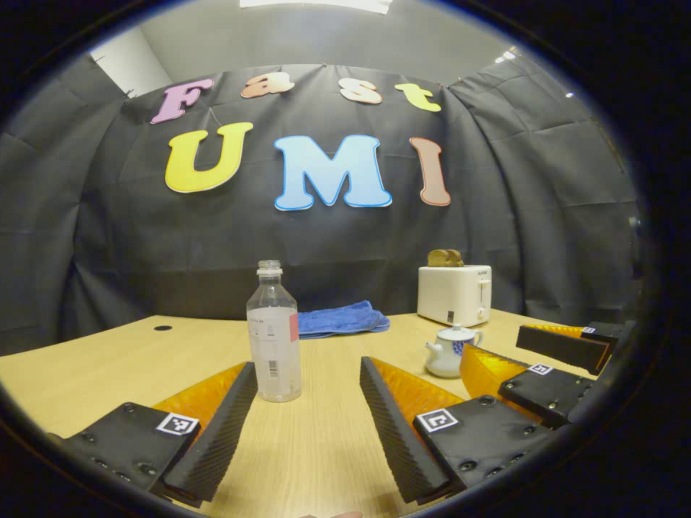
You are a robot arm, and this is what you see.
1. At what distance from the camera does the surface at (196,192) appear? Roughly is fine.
65 centimetres
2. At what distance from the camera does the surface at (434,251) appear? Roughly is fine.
68 centimetres
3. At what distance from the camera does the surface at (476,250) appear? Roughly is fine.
86 centimetres
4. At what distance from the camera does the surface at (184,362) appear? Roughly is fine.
33 centimetres
